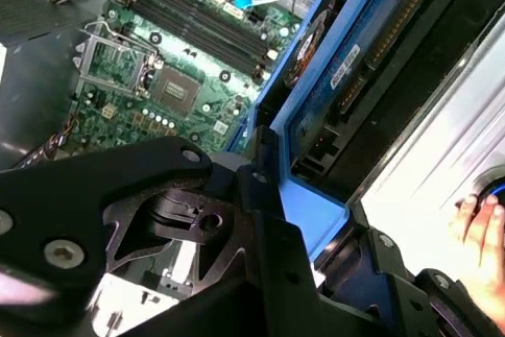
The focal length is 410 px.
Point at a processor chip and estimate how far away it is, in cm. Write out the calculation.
Location: (175, 90)
Edges: (158, 81), (194, 99)
Size in pixels = sqrt((194 - 158)^2 + (99 - 81)^2) = 40 px
Real size ≈ 4.0 cm
Depth = focal length * real size / size in pixels = 410 * 4.0 / 40 = 41.0 cm
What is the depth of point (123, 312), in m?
0.594
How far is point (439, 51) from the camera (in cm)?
12.0
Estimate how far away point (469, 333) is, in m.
0.105
